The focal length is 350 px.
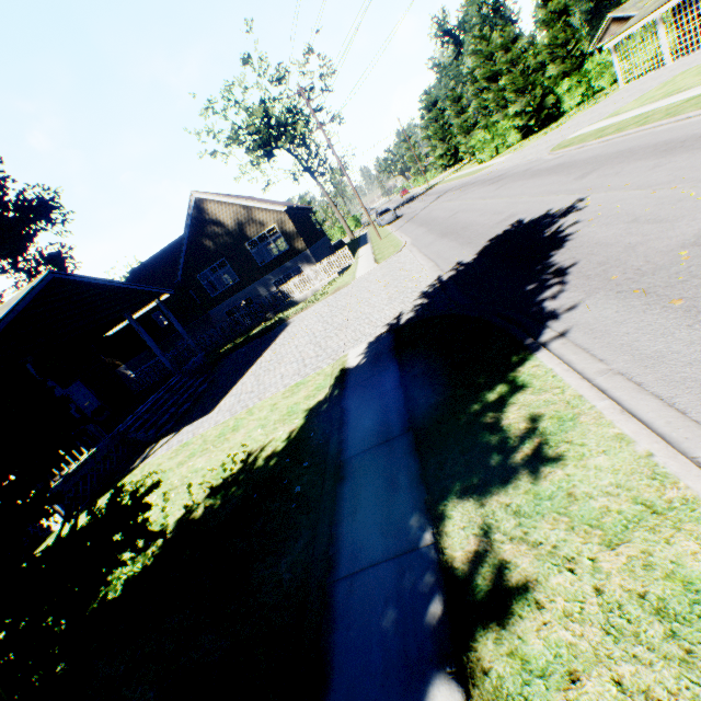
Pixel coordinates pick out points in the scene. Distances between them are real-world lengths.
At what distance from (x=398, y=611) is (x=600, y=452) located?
222cm

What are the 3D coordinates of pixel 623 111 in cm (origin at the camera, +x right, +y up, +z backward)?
(1453, 1273, -1864)

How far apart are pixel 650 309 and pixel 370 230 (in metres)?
42.4

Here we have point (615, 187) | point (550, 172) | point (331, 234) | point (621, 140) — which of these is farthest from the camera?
point (331, 234)

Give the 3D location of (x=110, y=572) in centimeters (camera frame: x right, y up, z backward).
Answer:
(-181, -167, -263)

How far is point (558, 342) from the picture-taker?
4.97 metres

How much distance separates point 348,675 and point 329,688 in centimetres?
18

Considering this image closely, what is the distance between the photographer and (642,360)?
388 centimetres

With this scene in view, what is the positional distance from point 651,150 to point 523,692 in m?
13.7

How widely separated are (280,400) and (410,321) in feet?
12.7

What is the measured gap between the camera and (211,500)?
6.52 metres

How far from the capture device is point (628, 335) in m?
4.33

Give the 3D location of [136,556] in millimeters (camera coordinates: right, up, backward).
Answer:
(-3783, -3647, -6191)

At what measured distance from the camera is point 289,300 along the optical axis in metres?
26.7

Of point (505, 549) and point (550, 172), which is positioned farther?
point (550, 172)

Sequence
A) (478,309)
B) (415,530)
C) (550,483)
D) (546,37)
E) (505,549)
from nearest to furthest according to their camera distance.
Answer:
(505,549)
(550,483)
(415,530)
(478,309)
(546,37)

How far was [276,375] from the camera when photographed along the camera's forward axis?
11.3 meters

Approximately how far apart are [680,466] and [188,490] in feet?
25.4

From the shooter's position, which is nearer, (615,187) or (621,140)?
(615,187)

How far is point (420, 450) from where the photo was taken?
14.5ft

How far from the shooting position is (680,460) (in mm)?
2711

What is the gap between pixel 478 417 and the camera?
435 cm

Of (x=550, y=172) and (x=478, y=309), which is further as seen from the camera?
(x=550, y=172)
